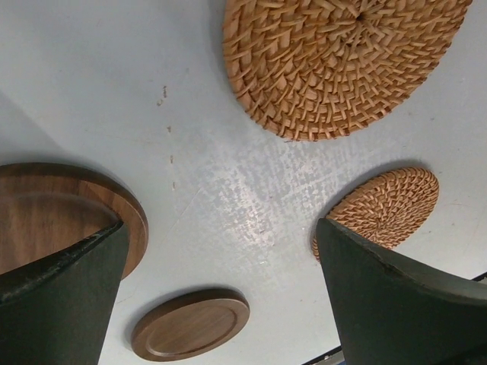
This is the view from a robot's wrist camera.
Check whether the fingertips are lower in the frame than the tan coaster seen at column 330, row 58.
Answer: yes
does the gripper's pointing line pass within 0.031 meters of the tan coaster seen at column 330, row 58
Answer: no
